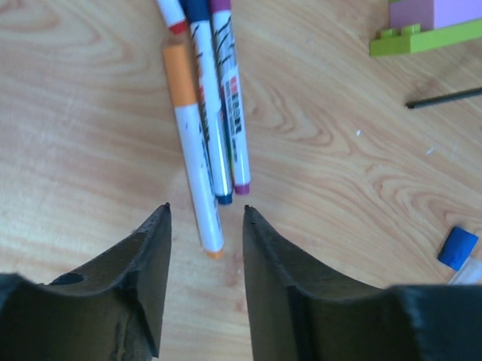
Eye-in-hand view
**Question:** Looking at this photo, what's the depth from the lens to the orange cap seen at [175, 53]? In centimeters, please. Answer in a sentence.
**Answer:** From the viewpoint of this photo, the orange cap seen at [175, 53] is 17.1 centimeters away.

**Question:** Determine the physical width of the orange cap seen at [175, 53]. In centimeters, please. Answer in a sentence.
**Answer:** Side to side, the width of the orange cap seen at [175, 53] is about 1.3 centimeters.

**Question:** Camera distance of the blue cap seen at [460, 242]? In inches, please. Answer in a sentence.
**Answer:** The estimated depth of the blue cap seen at [460, 242] from the camera is 10.3 inches.

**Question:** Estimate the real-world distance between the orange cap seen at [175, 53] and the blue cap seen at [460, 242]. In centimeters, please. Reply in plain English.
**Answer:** Straight-line distance, the orange cap seen at [175, 53] to the blue cap seen at [460, 242]: 25.4 centimeters.

